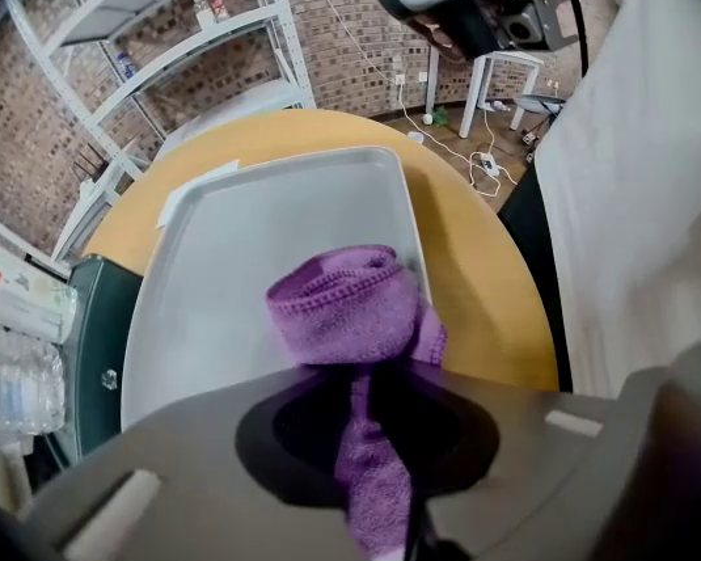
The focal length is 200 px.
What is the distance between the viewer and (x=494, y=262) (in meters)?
0.138

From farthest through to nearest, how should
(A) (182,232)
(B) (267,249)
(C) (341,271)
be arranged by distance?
(A) (182,232), (B) (267,249), (C) (341,271)

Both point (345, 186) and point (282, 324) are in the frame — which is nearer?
point (282, 324)

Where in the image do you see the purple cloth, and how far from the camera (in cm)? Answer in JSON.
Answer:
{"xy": [345, 311], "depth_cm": 8.5}

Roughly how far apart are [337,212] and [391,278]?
9.5cm

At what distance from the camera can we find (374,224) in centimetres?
15.3

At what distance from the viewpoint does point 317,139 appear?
238mm

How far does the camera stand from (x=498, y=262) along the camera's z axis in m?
0.137

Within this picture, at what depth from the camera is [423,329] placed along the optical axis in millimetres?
102

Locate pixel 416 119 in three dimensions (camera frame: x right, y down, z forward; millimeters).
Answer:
(588, -1444, 1401)

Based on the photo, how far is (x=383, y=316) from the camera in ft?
0.292

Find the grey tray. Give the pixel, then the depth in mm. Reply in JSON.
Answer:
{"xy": [237, 271], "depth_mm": 155}

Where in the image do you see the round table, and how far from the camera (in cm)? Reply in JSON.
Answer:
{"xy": [485, 271], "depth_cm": 13.7}

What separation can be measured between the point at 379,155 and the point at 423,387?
19.0cm

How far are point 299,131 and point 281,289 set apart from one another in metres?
0.291

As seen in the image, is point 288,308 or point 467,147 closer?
point 288,308

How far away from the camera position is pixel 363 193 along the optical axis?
0.544 ft

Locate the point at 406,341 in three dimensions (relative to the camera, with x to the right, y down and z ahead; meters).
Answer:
(0.028, 0.031, 0.095)

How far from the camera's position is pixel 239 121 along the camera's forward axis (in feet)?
1.082

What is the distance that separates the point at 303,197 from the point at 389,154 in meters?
0.091
